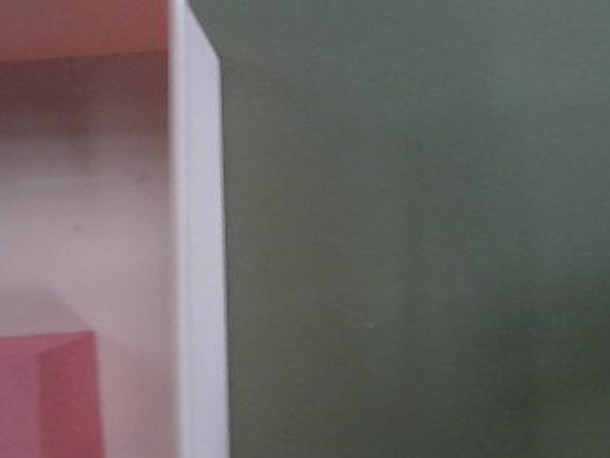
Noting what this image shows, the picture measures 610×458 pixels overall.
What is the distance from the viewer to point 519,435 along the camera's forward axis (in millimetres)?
363

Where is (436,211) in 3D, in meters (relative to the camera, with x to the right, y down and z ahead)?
(0.061, -0.008, 0.365)

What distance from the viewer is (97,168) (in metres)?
0.378

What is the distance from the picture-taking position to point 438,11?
14.29 inches

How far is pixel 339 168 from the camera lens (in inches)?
14.52

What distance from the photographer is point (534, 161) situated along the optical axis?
0.360 meters

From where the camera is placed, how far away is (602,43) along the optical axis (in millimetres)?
356

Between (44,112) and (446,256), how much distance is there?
8.11 inches

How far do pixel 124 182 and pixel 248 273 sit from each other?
0.075 m

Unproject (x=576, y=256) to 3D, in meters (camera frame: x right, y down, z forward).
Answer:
(0.123, 0.012, 0.359)

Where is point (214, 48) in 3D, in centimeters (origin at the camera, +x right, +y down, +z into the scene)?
(-4.4, -8.7, 37.3)

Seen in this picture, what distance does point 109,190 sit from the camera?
37.8 centimetres

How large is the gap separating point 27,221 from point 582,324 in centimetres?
26.6

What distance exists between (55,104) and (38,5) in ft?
0.258

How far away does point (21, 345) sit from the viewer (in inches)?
13.65

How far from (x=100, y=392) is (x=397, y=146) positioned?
18.4cm

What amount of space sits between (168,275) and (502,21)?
0.196 m

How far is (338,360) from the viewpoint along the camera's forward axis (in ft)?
1.215
